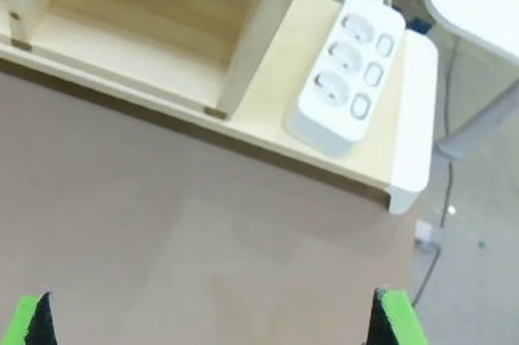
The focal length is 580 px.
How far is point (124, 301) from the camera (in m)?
0.497
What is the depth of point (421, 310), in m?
1.502
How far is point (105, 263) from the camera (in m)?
0.507
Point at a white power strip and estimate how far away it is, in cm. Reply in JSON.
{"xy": [330, 118], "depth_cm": 50.1}
